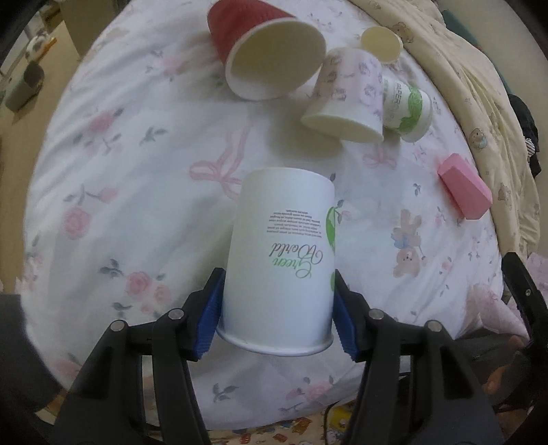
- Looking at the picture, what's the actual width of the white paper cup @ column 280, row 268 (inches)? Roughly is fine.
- 2 inches
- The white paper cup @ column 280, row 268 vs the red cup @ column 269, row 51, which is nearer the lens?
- the white paper cup
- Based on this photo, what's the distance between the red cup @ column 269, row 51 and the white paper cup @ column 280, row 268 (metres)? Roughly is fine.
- 0.16 metres
